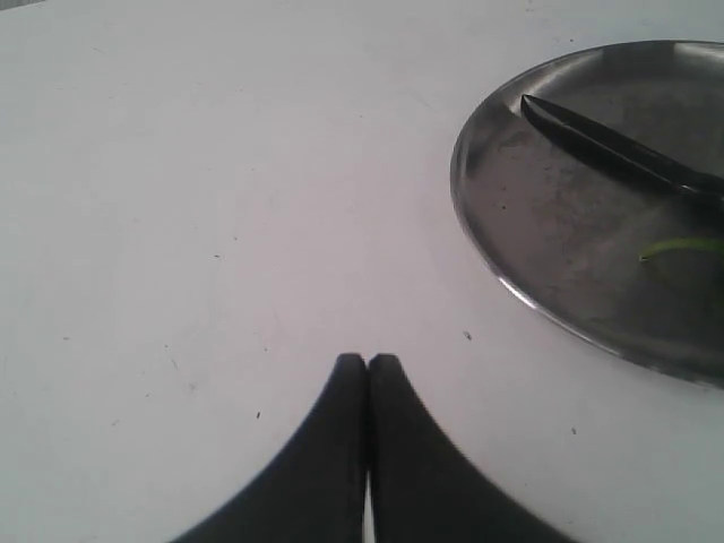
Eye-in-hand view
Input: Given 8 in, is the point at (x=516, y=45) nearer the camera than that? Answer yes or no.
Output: no
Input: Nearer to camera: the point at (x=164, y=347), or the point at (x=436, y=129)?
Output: the point at (x=164, y=347)
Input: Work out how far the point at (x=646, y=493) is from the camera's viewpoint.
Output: 7.9 in
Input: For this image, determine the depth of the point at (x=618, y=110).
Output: 13.9 in
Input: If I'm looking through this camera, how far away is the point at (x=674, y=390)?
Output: 8.8 in
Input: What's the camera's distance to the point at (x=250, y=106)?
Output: 16.6 in
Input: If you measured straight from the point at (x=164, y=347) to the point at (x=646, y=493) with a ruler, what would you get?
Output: 8.4 in
